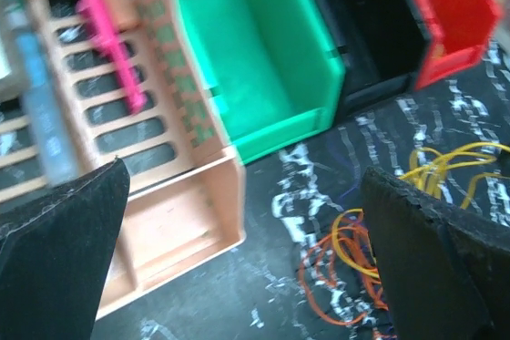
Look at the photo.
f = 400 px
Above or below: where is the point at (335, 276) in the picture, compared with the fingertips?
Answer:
below
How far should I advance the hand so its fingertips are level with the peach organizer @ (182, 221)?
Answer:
around 2.5 in
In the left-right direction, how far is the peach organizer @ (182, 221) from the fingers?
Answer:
left 2.0 in
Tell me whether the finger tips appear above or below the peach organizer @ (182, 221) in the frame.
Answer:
above
